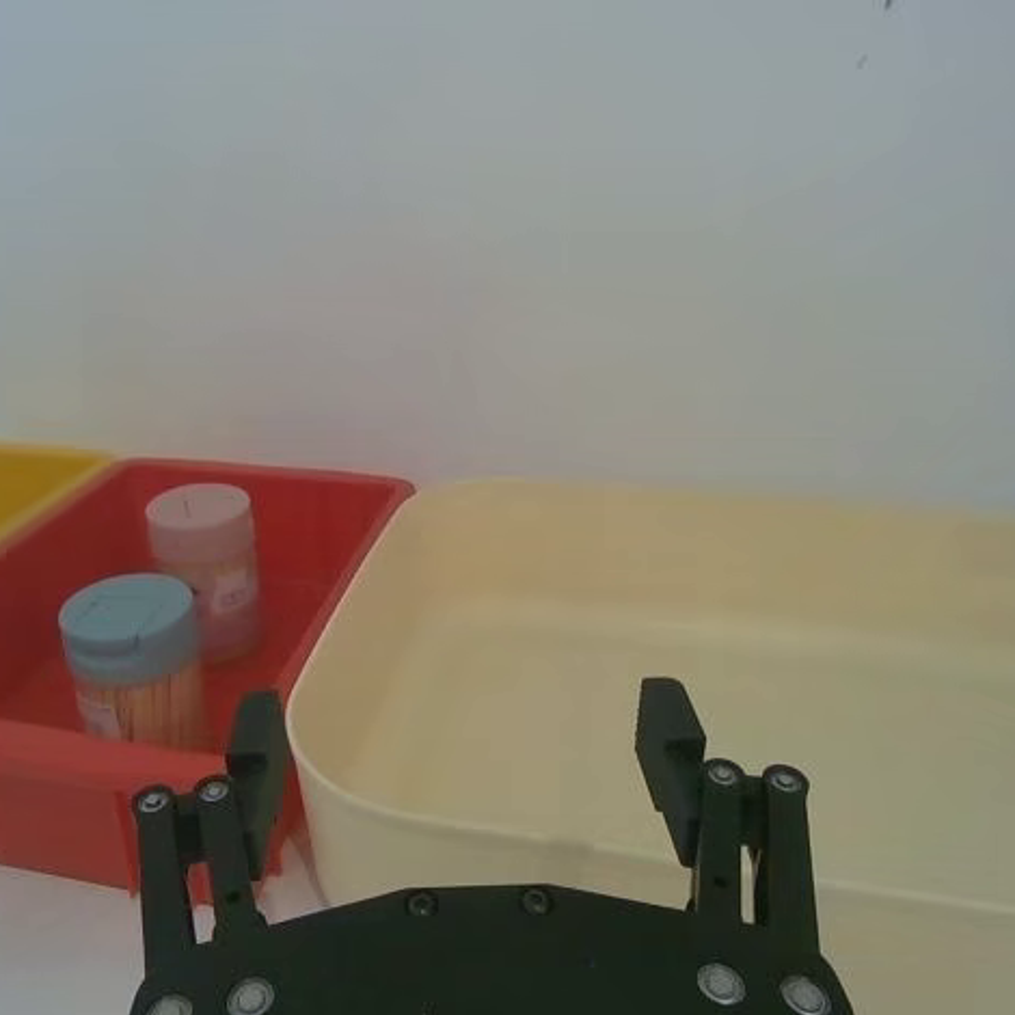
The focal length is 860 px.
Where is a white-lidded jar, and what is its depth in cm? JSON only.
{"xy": [197, 523], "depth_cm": 39.2}
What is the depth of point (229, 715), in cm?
39.1
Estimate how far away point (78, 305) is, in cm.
53.7
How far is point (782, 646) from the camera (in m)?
0.443
